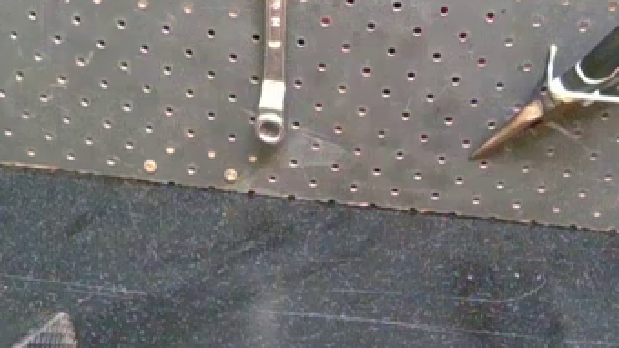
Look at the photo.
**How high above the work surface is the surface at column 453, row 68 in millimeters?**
Approximately 97 millimeters.

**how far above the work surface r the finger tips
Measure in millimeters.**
Approximately 160 millimeters.

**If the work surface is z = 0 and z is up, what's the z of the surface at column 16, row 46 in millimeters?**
Approximately 84 millimeters.

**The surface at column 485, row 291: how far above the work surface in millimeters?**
Approximately 0 millimeters.

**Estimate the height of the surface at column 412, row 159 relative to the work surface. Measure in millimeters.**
Approximately 36 millimeters.

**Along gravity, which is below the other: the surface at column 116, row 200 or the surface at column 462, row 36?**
The surface at column 116, row 200.

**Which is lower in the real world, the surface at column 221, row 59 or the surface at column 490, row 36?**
The surface at column 221, row 59.

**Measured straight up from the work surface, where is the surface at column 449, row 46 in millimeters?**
Approximately 111 millimeters.

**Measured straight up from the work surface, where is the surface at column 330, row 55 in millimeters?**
Approximately 98 millimeters.

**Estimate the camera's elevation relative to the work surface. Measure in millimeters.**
Approximately 240 millimeters.

